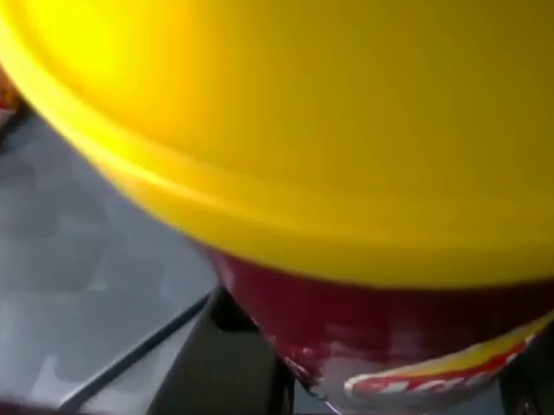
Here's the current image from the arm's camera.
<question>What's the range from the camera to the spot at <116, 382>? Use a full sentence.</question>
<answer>The camera sees the spot at <116, 382> at a depth of 25.4 centimeters.</answer>
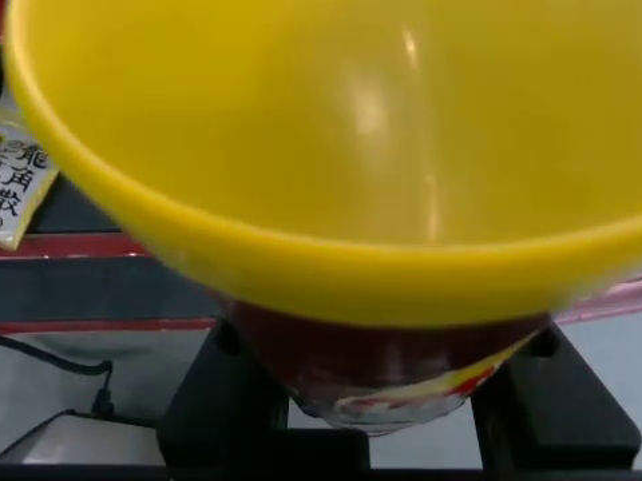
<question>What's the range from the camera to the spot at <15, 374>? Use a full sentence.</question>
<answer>The camera sees the spot at <15, 374> at a depth of 101.9 centimeters.</answer>
